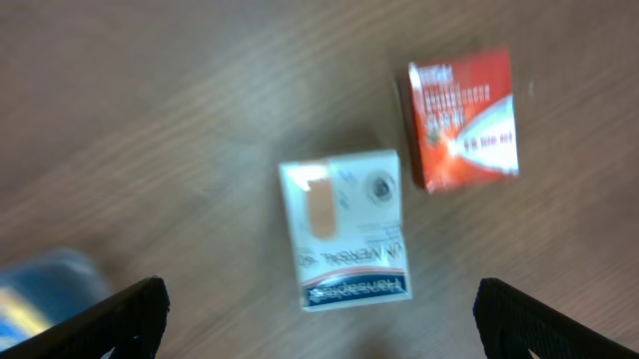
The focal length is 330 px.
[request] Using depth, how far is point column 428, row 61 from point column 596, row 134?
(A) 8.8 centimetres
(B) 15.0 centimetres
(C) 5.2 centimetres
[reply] B
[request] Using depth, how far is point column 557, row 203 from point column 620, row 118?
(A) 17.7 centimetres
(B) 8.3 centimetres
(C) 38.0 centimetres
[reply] B
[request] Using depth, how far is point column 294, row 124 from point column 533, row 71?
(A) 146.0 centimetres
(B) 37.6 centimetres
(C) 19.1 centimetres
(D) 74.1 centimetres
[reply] C
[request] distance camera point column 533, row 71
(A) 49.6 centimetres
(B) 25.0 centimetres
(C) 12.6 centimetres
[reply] B
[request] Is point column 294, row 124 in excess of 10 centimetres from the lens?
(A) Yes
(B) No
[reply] A
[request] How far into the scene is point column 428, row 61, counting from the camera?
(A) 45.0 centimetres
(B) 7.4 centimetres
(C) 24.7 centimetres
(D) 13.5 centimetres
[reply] C
